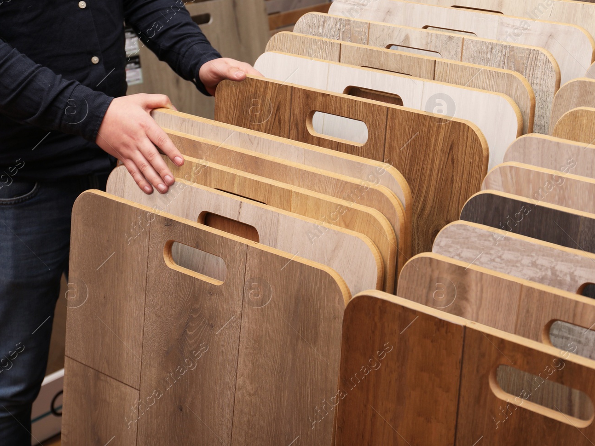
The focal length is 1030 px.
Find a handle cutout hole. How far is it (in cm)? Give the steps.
Pixel: (543, 394)
Opposite edges: (490, 374), (593, 413)
Apparent span = √((593 − 490)² + (413 − 374)²) = 110 px
Physical span ≈ 11.2 cm
Depth = focal length × physical span ÷ apparent span = 1030 × 11.2 ÷ 110 = 104.9 cm
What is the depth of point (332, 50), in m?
1.47
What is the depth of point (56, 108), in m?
1.37
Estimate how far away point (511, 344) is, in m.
0.98
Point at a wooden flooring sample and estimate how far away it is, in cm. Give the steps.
Pixel: (381, 145)
Opposite edges: (220, 83), (481, 183)
Apparent span = √((481 − 220)² + (183 − 83)²) = 280 px
Physical span ≈ 35.3 cm
Depth = focal length × physical span ÷ apparent span = 1030 × 35.3 ÷ 280 = 129.9 cm
